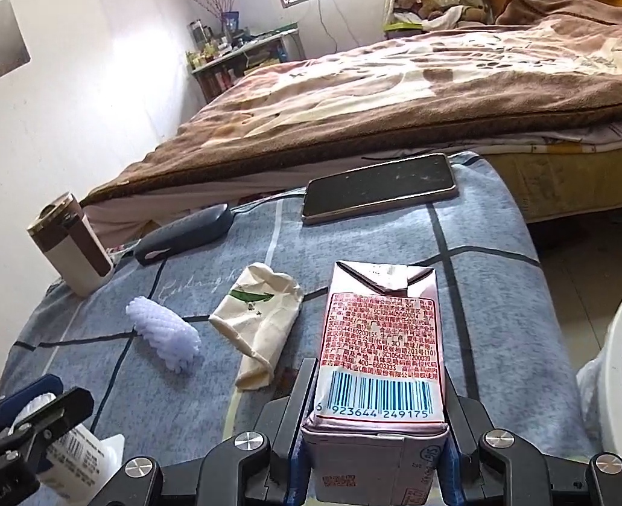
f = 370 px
Operator: Locate the bed and estimate the distance from the camera (centimeters).
Robot: <467, 84>, 78.6 centimetres
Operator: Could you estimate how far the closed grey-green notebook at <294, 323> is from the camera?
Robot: I can't spot any closed grey-green notebook.
Operator: Is point <288, 372> less than 10 centimetres out from the lens? True or false?
Robot: false
Operator: Do you have the pink milk carton in sight? True or false?
Robot: true
Operator: depth of point <371, 256>
Robot: 29.6 centimetres
